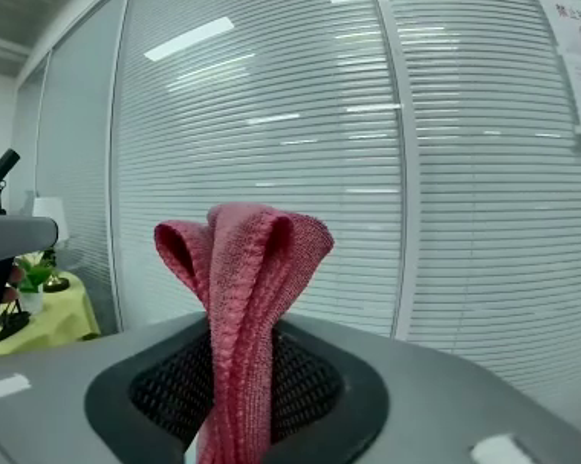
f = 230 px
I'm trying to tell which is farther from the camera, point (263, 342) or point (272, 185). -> point (272, 185)
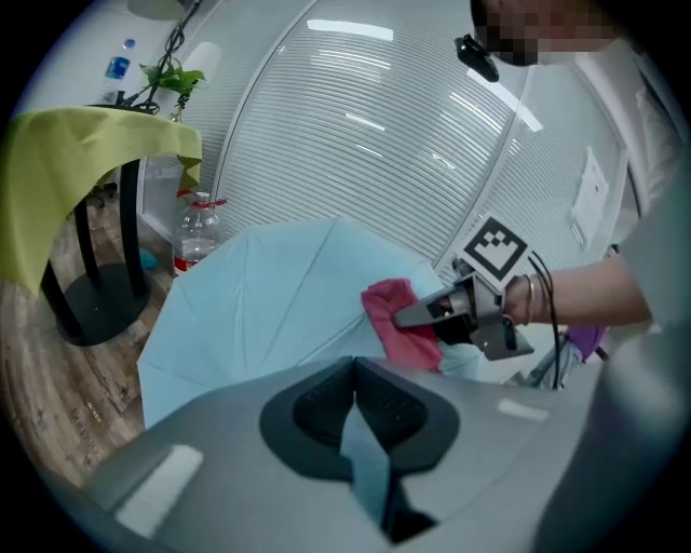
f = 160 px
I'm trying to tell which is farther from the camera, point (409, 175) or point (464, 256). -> point (409, 175)
